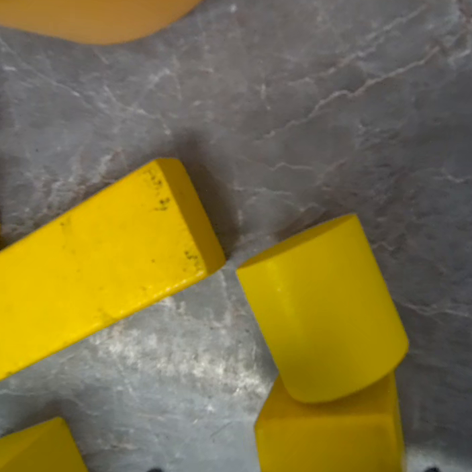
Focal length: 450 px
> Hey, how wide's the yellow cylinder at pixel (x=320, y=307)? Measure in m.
0.028 meters
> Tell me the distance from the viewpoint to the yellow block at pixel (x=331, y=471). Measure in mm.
95 millimeters
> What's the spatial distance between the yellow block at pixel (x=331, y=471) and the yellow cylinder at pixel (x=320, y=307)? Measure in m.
0.032 meters
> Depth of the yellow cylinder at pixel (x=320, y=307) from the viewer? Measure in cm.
9.2 centimeters
